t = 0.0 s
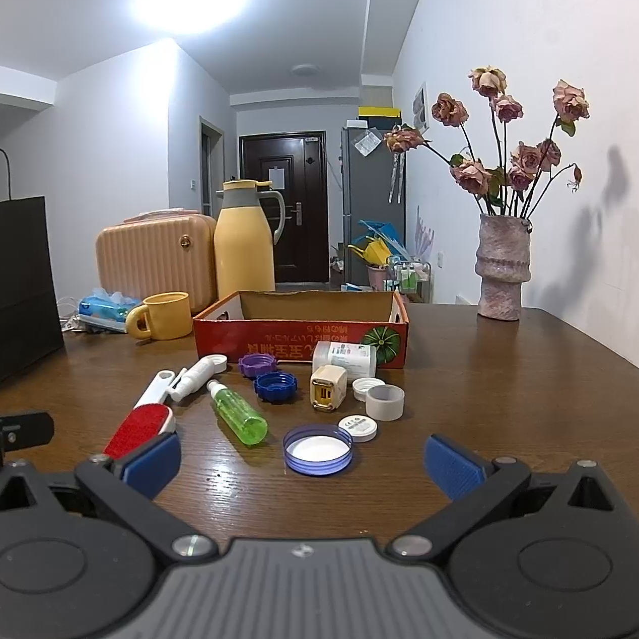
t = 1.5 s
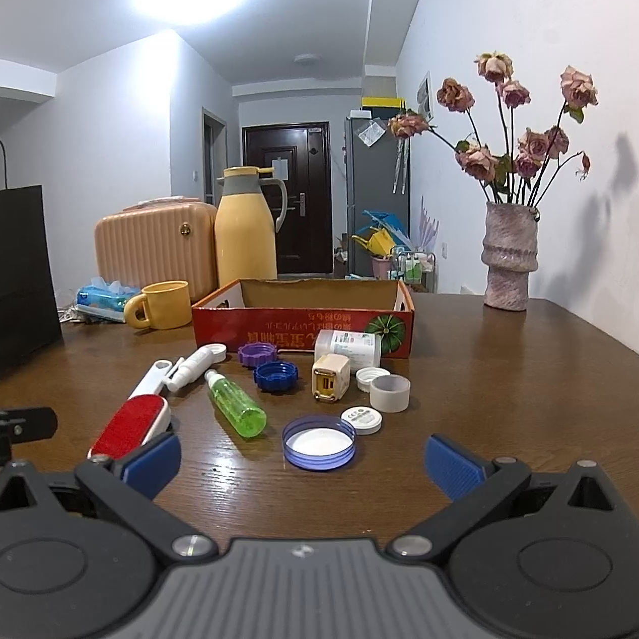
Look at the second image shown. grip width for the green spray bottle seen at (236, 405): 3cm
